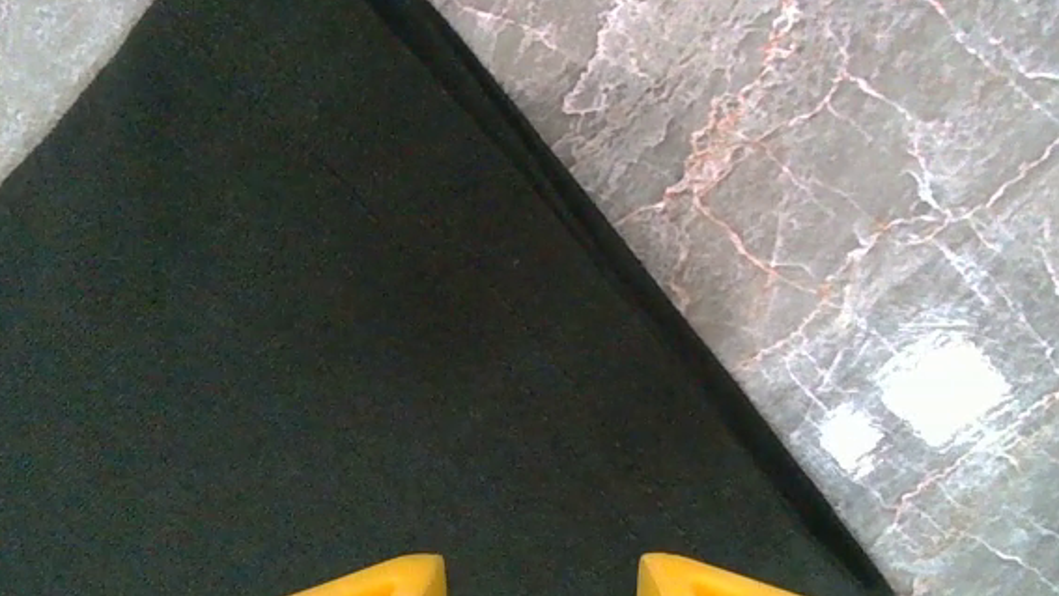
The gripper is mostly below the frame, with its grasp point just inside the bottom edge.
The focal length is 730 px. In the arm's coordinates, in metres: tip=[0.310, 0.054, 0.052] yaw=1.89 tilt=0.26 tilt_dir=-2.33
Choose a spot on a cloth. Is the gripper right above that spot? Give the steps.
Cloth: pixel (294, 324)
Going straight down, the gripper lands at: (567, 465)
Error right in the picture ≈ -0.048 m
Error up in the picture ≈ 0.024 m
Picture right, in the arm's axes = (cos(yaw), sin(yaw)) = (cos(1.89), sin(1.89)) = (-0.314, 0.949)
Picture up, in the arm's axes = (-sin(yaw), cos(yaw)) = (-0.949, -0.314)
Move = error right * picture right + error up * picture up = -0.048 * (-0.314, 0.949) + 0.024 * (-0.949, -0.314) = (-0.008, -0.053) m
New position = tip + move = (0.310, 0.054) + (-0.008, -0.053) = (0.302, 0.001) m
Distance to move = sqrt((-0.008)^2 + (-0.053)^2) = 0.054 m
Lined up (within 0.02 m)? 0.054 >= 0.02, so no
